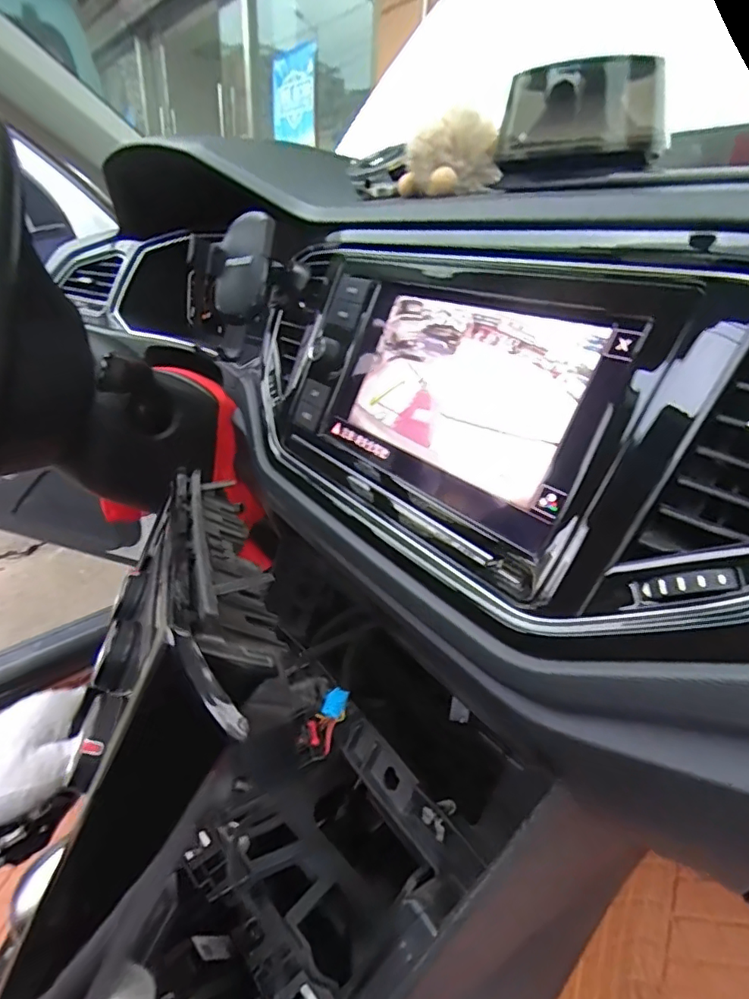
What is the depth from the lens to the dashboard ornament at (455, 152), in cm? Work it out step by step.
Edges: (397, 181), (499, 181)
Physical span across the line of sight ≈ 6.8 cm
Span in pixels = 499 - 397 = 102 px
Focal length ≈ 540 px
Depth = focal length * physical span / span in pixels = 540 * 6.8 / 102 = 36.0 cm
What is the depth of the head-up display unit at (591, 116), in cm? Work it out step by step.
Edges: (502, 118), (665, 118)
Physical span across the line of sight ≈ 9.2 cm
Span in pixels = 665 - 502 = 163 px
Depth = focal length * physical span / span in pixels = 540 * 9.2 / 163 = 30.5 cm
